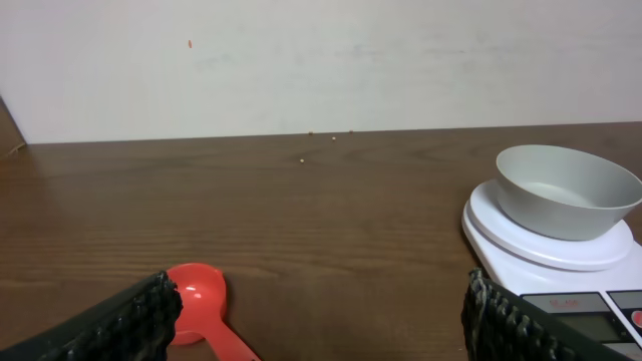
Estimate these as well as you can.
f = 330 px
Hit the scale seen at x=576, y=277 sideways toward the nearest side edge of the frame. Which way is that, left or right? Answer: right
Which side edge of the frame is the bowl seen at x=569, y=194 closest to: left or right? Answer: right
